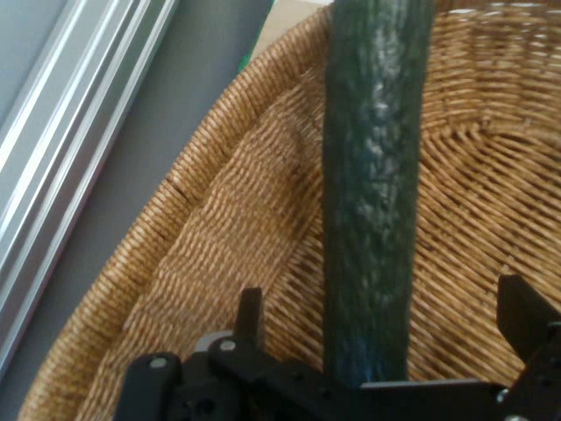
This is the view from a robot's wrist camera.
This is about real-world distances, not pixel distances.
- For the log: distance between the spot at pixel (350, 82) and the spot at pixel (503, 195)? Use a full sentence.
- Measured in 3D, the distance from the spot at pixel (350, 82) to the spot at pixel (503, 195) is 10.2 centimeters.
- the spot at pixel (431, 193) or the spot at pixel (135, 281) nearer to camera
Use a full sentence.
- Between the spot at pixel (431, 193) and the spot at pixel (135, 281), the one closer to the camera is the spot at pixel (135, 281).
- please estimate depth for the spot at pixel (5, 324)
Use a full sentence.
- The spot at pixel (5, 324) sits 35.8 centimeters from the camera.
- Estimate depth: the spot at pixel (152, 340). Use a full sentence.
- Looking through the camera, the spot at pixel (152, 340) is about 22.5 centimeters away.
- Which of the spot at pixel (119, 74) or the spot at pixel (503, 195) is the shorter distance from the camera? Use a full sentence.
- In the comparison between the spot at pixel (119, 74) and the spot at pixel (503, 195), the closer to the camera is the spot at pixel (503, 195).
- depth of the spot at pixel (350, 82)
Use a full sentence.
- From the lens, the spot at pixel (350, 82) is about 19.9 centimeters away.
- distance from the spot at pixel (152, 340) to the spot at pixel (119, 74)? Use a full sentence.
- The straight-line distance between the spot at pixel (152, 340) and the spot at pixel (119, 74) is 21.9 centimeters.
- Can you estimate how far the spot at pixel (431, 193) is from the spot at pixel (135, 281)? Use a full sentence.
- The real-world distance between the spot at pixel (135, 281) and the spot at pixel (431, 193) is approximately 14.3 centimeters.
